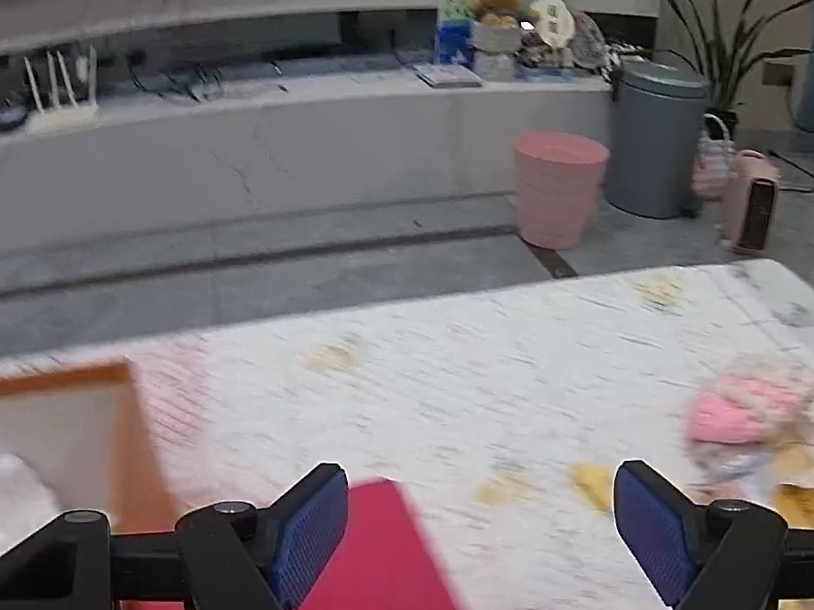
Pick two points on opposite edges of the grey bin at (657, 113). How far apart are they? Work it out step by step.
True size ≈ 23.1 cm
Edges: (611, 131), (697, 149)
Size in the image = sqrt((697 - 611)^2 + (149 - 131)^2) = 88 px
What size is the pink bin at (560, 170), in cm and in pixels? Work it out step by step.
True size ≈ 26.8 cm
Edges: (562, 133), (562, 248)
Size in the image = 248 - 133 = 115 px
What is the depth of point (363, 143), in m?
1.62
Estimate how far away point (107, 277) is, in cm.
136.6
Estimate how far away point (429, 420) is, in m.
0.48
